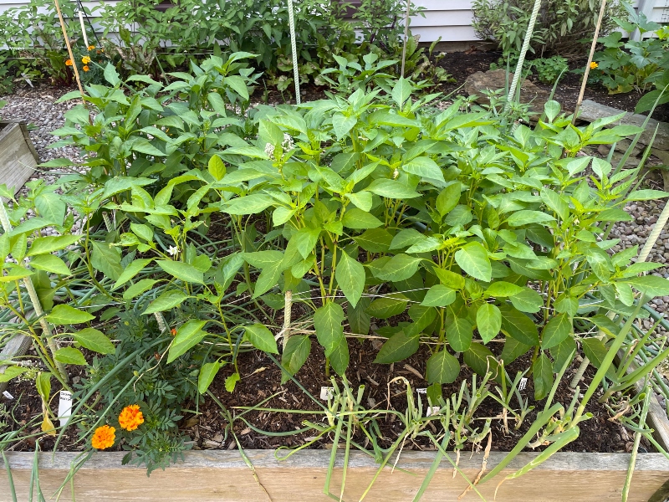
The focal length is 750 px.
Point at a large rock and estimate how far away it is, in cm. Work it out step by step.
Position in the image: (501, 83)
Endpoints: (467, 79), (548, 99)
Span in pixels = sqrt((548 - 467)**2 + (99 - 79)**2) = 83 px
Actual span ~ 40.0 cm
Distance = focal length * actual span / span in pixels = 750 * 40.0 / 83 = 361.4 cm
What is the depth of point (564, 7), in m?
3.668
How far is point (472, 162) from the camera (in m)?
1.621
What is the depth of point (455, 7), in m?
4.060
